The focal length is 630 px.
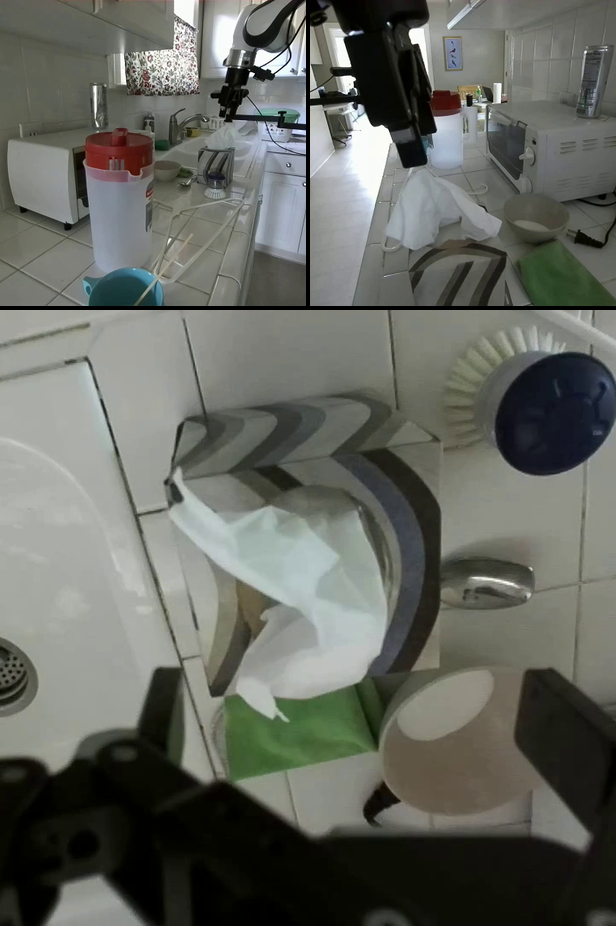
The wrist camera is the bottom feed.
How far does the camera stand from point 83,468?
14.52 inches

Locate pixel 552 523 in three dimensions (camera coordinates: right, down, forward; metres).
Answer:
(0.156, -0.061, 0.425)

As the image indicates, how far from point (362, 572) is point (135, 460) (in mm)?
198

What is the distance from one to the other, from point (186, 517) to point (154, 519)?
0.189m

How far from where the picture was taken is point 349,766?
504 mm

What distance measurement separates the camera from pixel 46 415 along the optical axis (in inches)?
13.86

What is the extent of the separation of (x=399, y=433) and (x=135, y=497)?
18.0cm

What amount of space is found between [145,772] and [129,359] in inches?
11.93

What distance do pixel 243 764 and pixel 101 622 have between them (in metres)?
0.246

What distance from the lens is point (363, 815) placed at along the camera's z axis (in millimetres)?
532

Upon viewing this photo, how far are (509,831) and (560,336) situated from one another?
0.387m

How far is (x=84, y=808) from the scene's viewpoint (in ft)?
0.352

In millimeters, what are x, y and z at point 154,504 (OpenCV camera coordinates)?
(-97, -71, 386)

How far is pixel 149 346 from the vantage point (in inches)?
13.54

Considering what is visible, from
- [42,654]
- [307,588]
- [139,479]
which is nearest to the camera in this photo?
[307,588]

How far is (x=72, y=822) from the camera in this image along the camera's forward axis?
10.7cm

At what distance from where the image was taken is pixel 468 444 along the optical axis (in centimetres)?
39.0

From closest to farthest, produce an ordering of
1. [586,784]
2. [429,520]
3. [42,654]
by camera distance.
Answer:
[586,784], [429,520], [42,654]

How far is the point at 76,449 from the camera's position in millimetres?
363

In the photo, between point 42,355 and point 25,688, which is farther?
point 25,688

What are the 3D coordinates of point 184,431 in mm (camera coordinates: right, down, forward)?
(-69, -104, 342)

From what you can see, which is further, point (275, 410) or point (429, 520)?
point (275, 410)

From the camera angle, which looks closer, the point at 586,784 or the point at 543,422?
the point at 586,784
